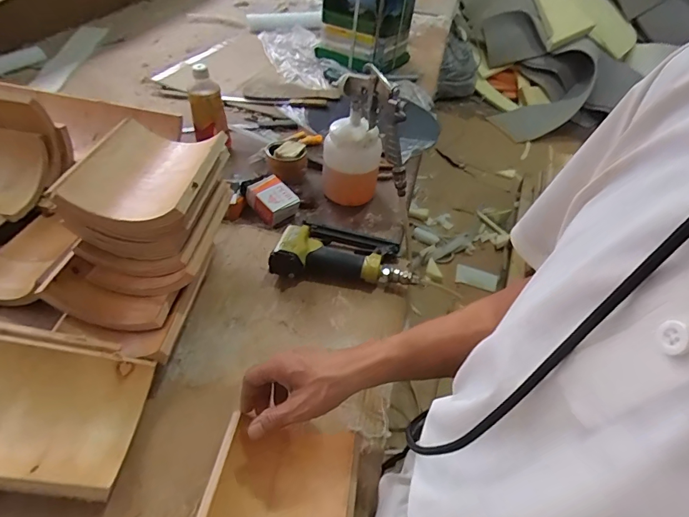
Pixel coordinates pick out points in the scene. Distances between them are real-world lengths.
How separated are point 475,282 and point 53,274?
154.3 centimetres

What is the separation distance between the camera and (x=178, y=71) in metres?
1.119

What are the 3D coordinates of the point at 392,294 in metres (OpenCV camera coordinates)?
(0.075, 0.057, 0.652)

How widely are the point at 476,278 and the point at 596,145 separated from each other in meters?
1.506

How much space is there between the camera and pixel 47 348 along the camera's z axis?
45.8 cm

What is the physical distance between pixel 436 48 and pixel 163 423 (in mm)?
1514

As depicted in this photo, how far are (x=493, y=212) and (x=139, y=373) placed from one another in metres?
1.888

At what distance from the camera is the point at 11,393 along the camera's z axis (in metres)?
0.431

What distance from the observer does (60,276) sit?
0.503 metres

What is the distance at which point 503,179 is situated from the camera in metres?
2.402

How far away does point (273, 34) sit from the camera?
1387mm

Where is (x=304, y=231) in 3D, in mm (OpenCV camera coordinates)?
(-66, -44, 684)

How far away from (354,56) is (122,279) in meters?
0.997

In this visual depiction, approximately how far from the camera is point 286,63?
124.9cm

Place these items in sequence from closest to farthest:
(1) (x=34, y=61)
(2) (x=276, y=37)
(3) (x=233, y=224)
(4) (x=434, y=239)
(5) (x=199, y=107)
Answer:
(3) (x=233, y=224) < (5) (x=199, y=107) < (1) (x=34, y=61) < (2) (x=276, y=37) < (4) (x=434, y=239)

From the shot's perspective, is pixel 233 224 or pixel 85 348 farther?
pixel 233 224

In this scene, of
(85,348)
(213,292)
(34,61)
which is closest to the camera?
(85,348)

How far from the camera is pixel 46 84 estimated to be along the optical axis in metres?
1.024

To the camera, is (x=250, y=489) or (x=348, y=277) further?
(x=348, y=277)

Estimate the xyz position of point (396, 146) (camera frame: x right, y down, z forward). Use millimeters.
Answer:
(89, -191, 711)

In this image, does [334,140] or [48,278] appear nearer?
[48,278]

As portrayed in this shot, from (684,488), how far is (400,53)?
1.402m

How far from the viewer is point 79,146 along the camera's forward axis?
2.366 feet
